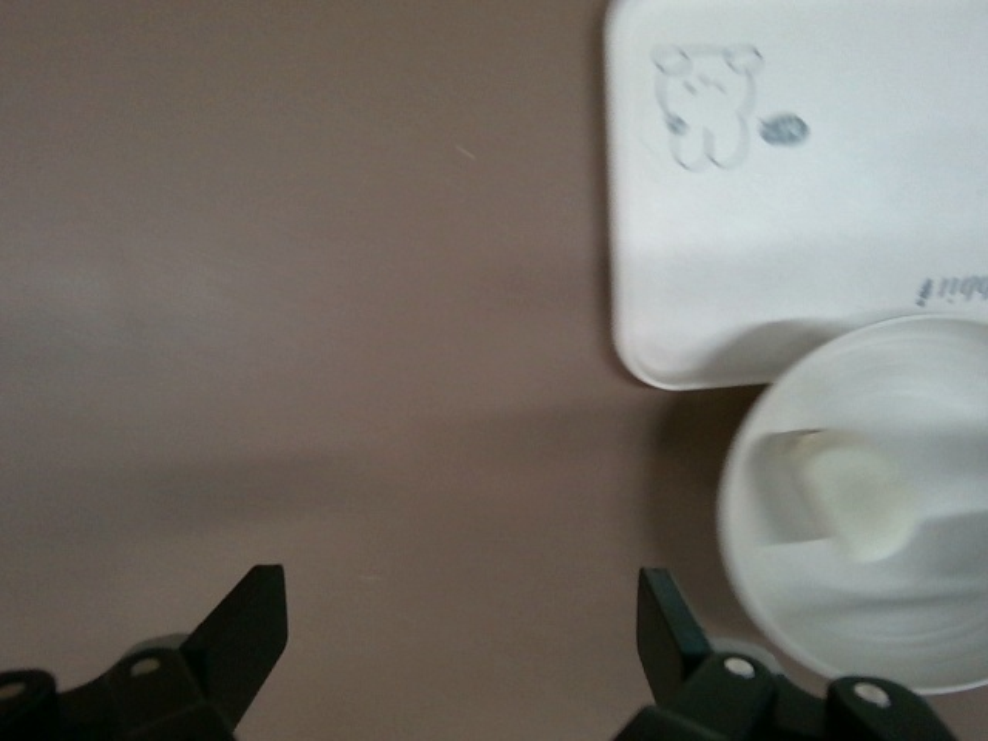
What's the lateral misalignment of the plate seen at x=927, y=616 relative to the jaws? In mm, please. Use a full sentence.
=> The side-to-side move that centers the gripper on the plate seen at x=927, y=616 is 271 mm right.
what's the forward distance to the plate seen at x=927, y=616 from the fingertips along the approach axis
In mm, please. Use a full sentence.
=> Looking down the gripper's axis, the fingertips are behind the plate seen at x=927, y=616 by 189 mm.
Homework: in the wrist camera image, how far above or below the gripper axis is the plate seen at x=927, y=616? In mm, please. Use a full sentence.
=> Measured in the wrist cam image, the plate seen at x=927, y=616's vertical distance from the end effector's aim line is 101 mm down.
